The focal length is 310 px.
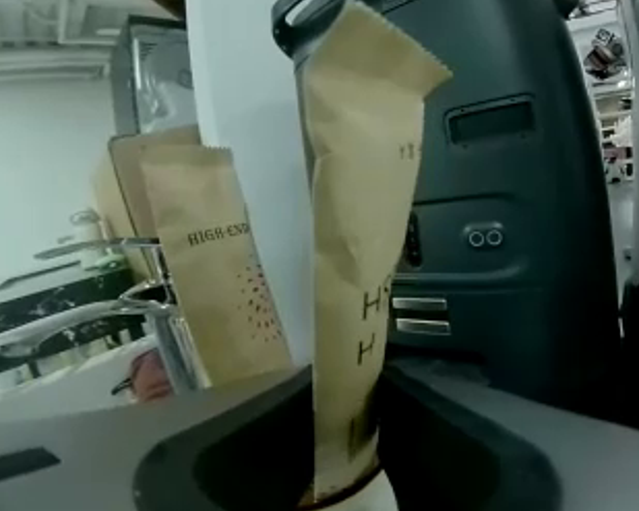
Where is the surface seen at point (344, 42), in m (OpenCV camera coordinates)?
(0.005, -0.051, 0.065)

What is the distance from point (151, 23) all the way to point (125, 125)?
0.531m

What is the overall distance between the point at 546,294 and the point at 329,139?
1.434 feet

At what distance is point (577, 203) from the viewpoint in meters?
0.328

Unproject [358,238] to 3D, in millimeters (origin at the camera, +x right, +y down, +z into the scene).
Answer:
(10, -4, 78)

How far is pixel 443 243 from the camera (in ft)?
1.447

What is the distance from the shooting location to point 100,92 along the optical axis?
2561 millimetres

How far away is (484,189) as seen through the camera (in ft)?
1.250

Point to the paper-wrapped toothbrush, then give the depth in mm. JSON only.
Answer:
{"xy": [362, 230], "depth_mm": 78}

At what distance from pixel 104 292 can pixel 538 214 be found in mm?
892

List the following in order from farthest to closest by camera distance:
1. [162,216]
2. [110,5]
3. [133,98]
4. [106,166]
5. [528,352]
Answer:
[110,5] → [133,98] → [106,166] → [528,352] → [162,216]

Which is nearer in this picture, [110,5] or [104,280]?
[104,280]

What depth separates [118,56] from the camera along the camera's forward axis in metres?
1.328

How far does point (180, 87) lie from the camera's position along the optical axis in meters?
1.370

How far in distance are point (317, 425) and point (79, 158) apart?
3455 mm

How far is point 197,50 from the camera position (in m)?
0.641

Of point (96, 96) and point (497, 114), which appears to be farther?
point (96, 96)

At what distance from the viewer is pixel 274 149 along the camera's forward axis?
29.74 inches
